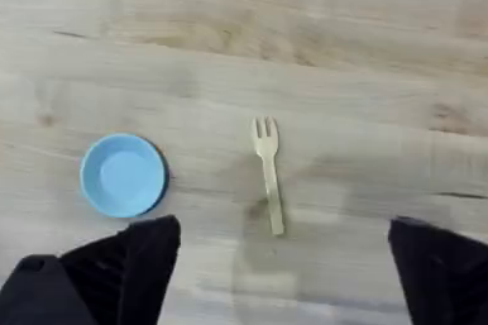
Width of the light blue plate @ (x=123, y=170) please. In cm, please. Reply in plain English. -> The light blue plate @ (x=123, y=170) measures 7.9 cm across.
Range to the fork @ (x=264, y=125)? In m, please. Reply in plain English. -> Measured from the camera, the fork @ (x=264, y=125) is 0.439 m away.
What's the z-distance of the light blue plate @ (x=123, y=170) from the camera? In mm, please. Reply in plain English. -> The light blue plate @ (x=123, y=170) has a depth from the camera of 437 mm.
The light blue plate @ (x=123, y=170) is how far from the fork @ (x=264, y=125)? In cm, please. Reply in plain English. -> The real-world distance between the fork @ (x=264, y=125) and the light blue plate @ (x=123, y=170) is approximately 14.0 cm.
